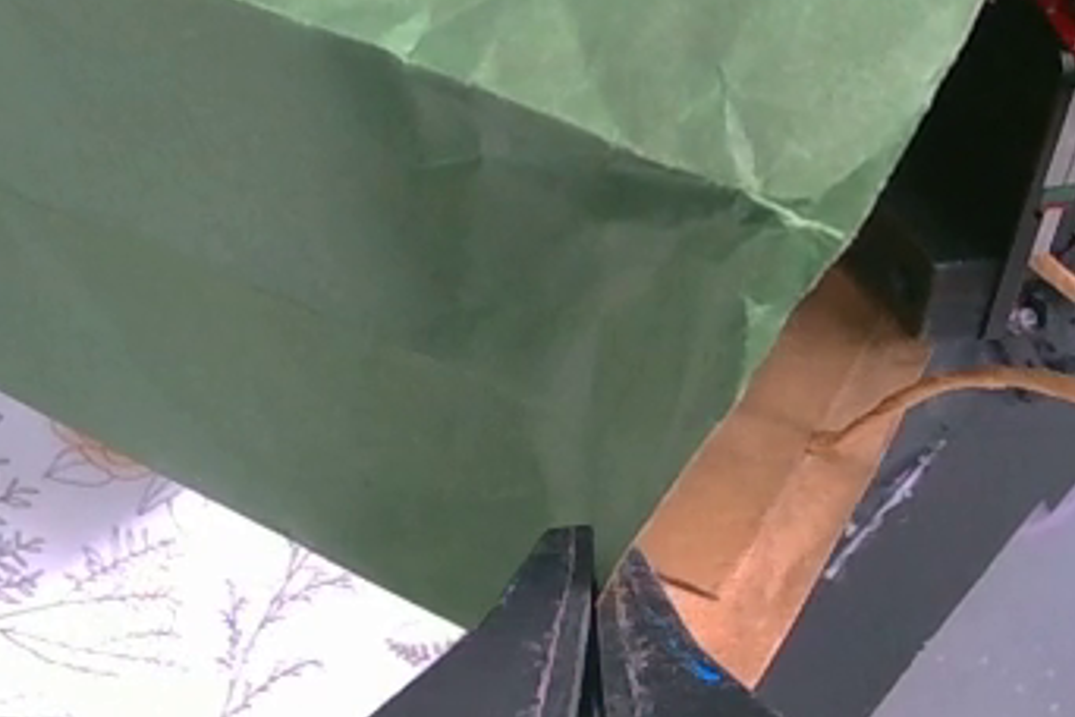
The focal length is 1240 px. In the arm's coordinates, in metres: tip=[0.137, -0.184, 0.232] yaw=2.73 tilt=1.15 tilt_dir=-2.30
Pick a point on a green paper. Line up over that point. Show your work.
Green paper: pixel (353, 70)
Where the gripper would land: (463, 572)
Offset right in the image ≈ -0.039 m
Offset up in the image ≈ 0.049 m
Image right, in the arm's axes = (cos(yaw), sin(yaw)) = (cos(2.73), sin(2.73)) = (-0.916, 0.400)
Image up, in the arm's axes = (-sin(yaw), cos(yaw)) = (-0.400, -0.916)
Move = offset right · image right + offset up · image up = -0.039 · (-0.916, 0.400) + 0.049 · (-0.400, -0.916) = (0.016, -0.060) m
Target = tip + move = (0.137, -0.184) + (0.016, -0.060) = (0.153, -0.244) m
Distance to move = √(0.016² + (-0.060)²) = 0.062 m
Lined up before moving (within 0.02 m)? 0.062 ≥ 0.02, so no
